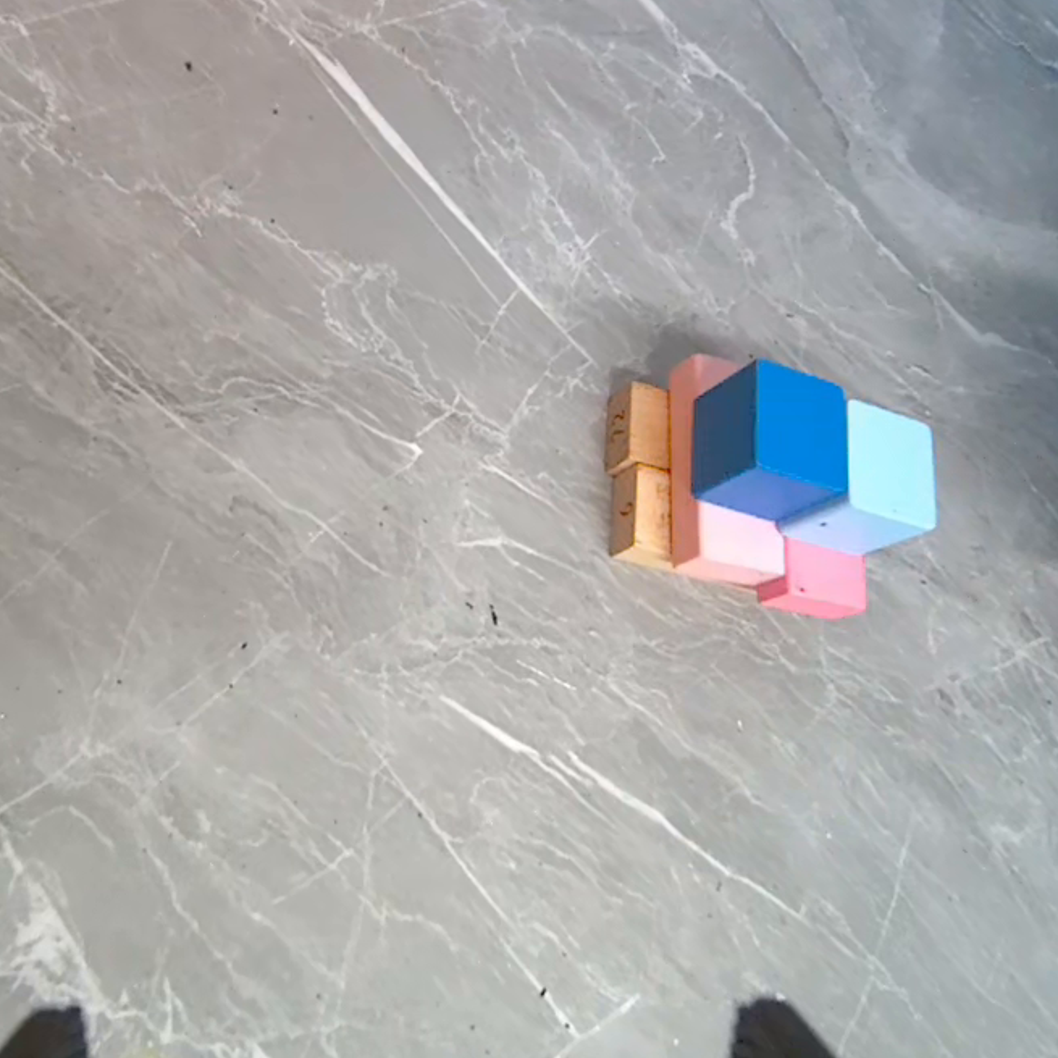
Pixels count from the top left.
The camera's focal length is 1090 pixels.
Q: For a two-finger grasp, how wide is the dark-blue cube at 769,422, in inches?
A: That'd be about 1.6 in.
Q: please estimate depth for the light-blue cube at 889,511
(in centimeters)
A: The light-blue cube at 889,511 sits about 29.4 cm away.
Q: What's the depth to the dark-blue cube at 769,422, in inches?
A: 11.4 in from the camera.
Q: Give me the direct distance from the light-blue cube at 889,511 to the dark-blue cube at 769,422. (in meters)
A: Just about 0.041 m.
